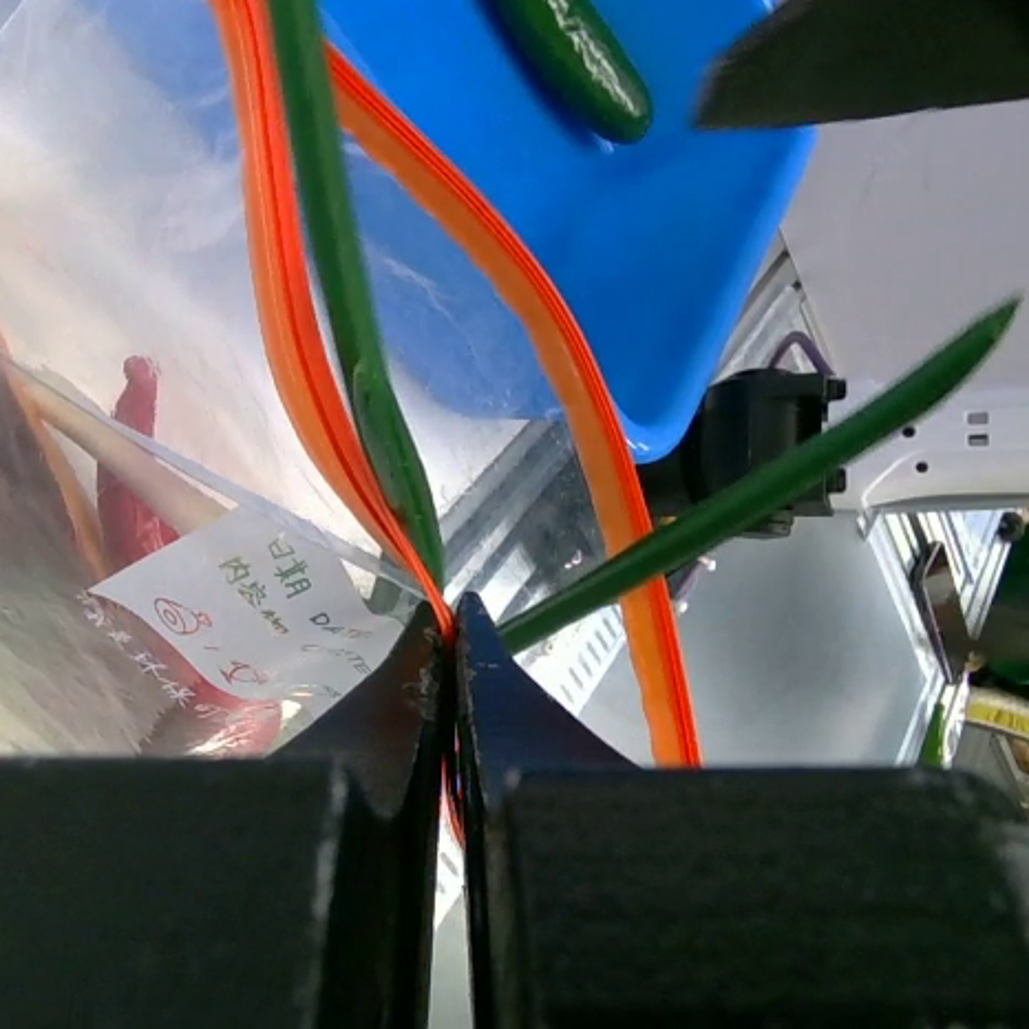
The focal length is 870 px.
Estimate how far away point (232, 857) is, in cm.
3.2
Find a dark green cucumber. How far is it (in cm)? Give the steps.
Pixel: (555, 29)
Opposite edges: (535, 72), (604, 22)
Span in pixels = sqrt((604 - 535)^2 + (72 - 22)^2) = 85 px
Actual span: about 5.1 cm
Depth = focal length * actual span / span in pixels = 870 * 5.1 / 85 = 52.2 cm
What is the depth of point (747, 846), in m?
0.032
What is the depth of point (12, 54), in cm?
33.4
